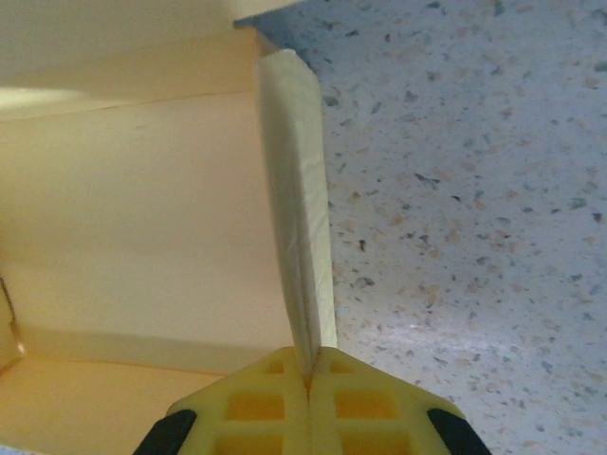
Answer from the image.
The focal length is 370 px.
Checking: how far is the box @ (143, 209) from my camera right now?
116 mm
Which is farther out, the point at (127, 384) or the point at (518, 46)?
the point at (127, 384)
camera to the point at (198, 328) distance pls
124 mm
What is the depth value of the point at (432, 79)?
95 mm
